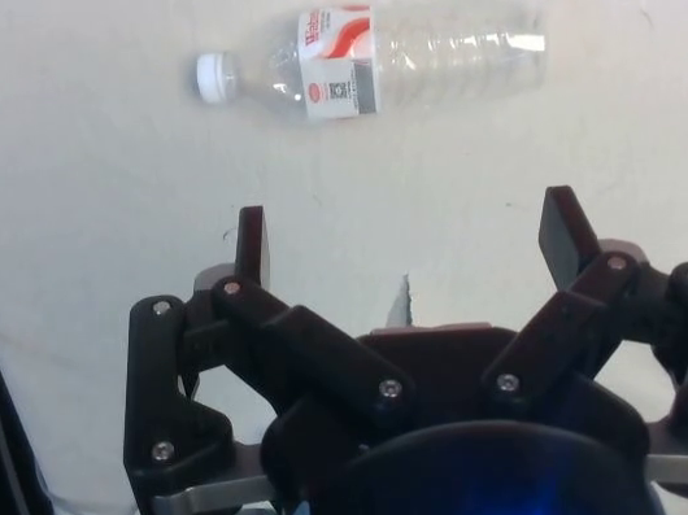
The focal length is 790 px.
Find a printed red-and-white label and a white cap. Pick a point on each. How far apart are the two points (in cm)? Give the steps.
Printed red-and-white label: at (336, 42), depth ≈ 49.6 cm
White cap: at (216, 70), depth ≈ 52.6 cm
Gap across the image ≈ 7.9 cm
Depth gap = 52.6 - 49.6 = 3.0 cm
Total distance = sqrt(gap across the image^2 + depth gap^2) = sqrt(7.9^2 + 3.0^2) = 8.5 cm
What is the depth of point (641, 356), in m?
0.725
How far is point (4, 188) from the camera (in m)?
0.618
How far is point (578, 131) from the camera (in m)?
0.589
